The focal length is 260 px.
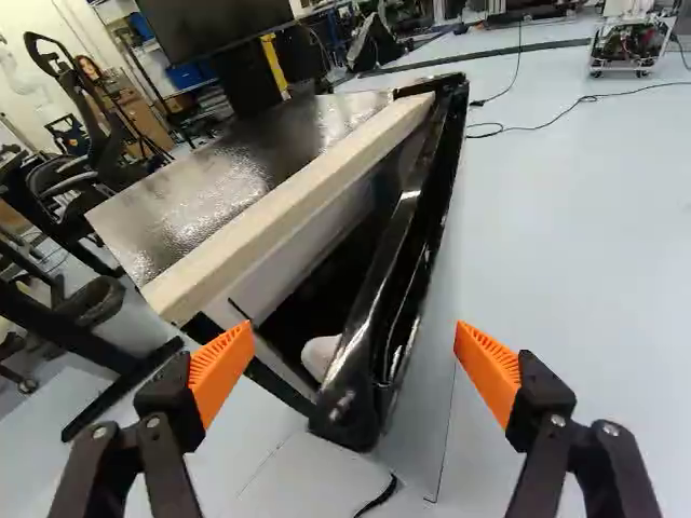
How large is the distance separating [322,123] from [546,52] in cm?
429.3

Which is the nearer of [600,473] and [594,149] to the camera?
[600,473]

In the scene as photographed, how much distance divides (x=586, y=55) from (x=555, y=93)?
3.994 ft

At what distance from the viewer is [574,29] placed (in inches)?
133.90

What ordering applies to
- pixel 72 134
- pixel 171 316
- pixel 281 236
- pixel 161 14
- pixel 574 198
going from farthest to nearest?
pixel 161 14
pixel 72 134
pixel 574 198
pixel 281 236
pixel 171 316

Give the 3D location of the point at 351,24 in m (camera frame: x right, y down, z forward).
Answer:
(-0.107, -5.168, 5.232)

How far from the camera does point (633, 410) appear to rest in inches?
26.65

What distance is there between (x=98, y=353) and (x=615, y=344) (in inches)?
71.08

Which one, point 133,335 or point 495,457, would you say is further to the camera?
point 133,335

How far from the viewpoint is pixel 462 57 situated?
12.022ft

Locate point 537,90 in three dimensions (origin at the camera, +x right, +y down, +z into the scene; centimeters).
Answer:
(165.9, -167.0, 230.2)

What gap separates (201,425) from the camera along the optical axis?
0.12 m

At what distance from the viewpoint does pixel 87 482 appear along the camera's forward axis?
79mm

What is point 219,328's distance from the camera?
218 mm

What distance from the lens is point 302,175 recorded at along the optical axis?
279 millimetres

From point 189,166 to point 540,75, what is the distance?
3.54 m

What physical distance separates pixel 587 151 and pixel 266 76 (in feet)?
11.72

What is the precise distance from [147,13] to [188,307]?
13.209 ft

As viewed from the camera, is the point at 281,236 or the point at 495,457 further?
the point at 495,457

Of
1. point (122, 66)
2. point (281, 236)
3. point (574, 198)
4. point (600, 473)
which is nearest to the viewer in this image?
point (600, 473)

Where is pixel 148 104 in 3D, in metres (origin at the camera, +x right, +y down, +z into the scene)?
(-2.964, -2.389, 3.549)

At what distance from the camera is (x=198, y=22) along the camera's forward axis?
8.437 ft

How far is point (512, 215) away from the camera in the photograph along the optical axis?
128.9cm
